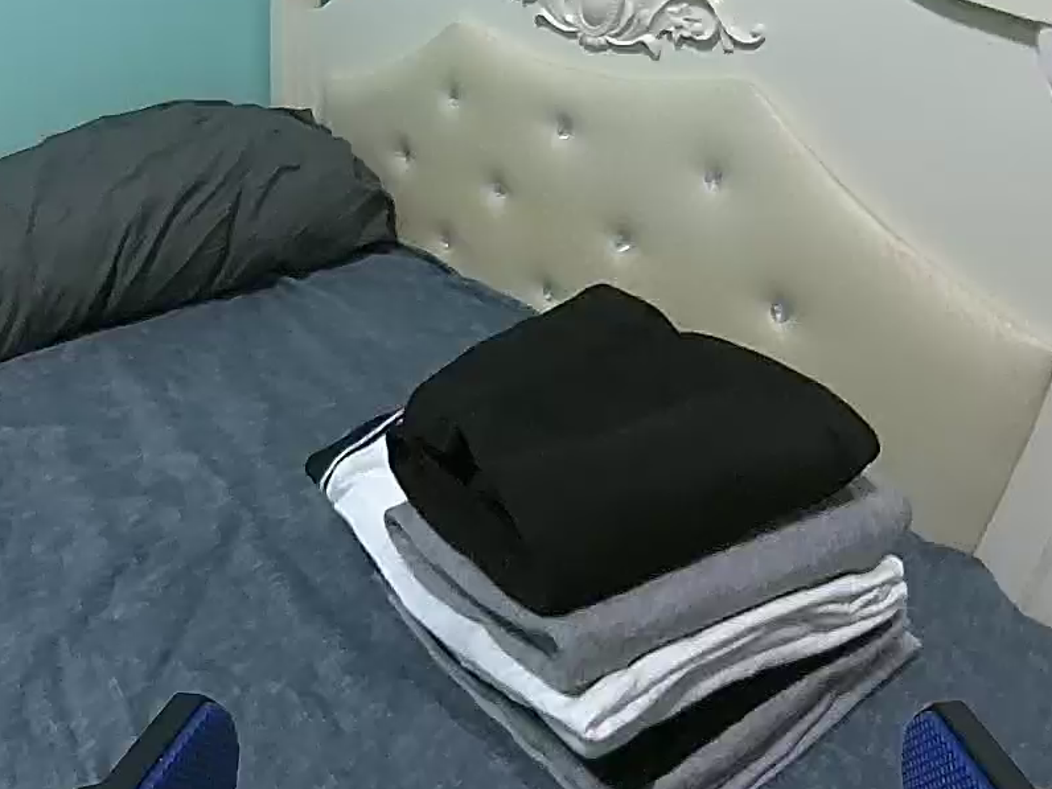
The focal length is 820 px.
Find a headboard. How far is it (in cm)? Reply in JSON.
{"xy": [648, 38], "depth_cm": 71.6}
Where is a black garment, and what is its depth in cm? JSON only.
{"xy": [590, 450], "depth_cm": 38.6}
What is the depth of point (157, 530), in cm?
64.6
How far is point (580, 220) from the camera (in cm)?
85.3
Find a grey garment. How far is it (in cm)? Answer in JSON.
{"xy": [862, 521], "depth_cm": 44.6}
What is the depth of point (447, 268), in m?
1.039
